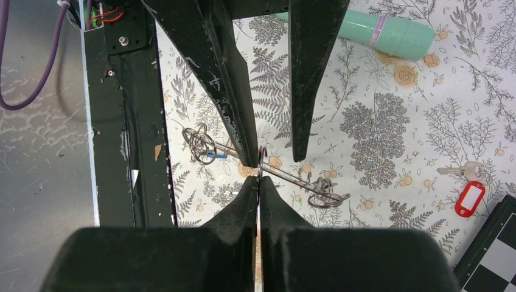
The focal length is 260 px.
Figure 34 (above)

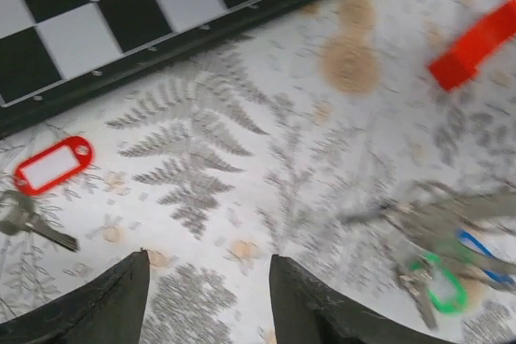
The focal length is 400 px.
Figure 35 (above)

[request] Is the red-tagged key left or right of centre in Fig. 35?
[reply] left
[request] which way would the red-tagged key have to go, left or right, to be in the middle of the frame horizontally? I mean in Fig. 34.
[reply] left
